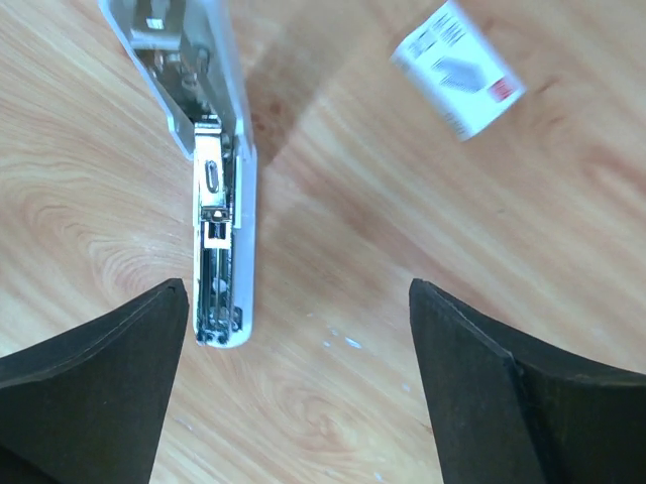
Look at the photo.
**Question:** Is pixel column 377, row 306 less than 0.1 m from the camera?
Options: Yes | No
**Answer:** No

**Question:** Camera-to-pixel column 231, row 341 range?
Options: 0.46 m | 0.21 m | 0.10 m
**Answer:** 0.21 m

**Question:** depth of pixel column 67, row 130
Options: 0.69 m | 0.21 m | 0.46 m | 0.31 m
**Answer:** 0.21 m

**Question:** Of pixel column 18, row 436 and pixel column 283, row 232, which is a longer way from the camera?
Options: pixel column 283, row 232 | pixel column 18, row 436
**Answer:** pixel column 283, row 232

**Question:** What's the camera depth reading for pixel column 446, row 241?
Options: 0.13 m | 0.22 m
**Answer:** 0.22 m

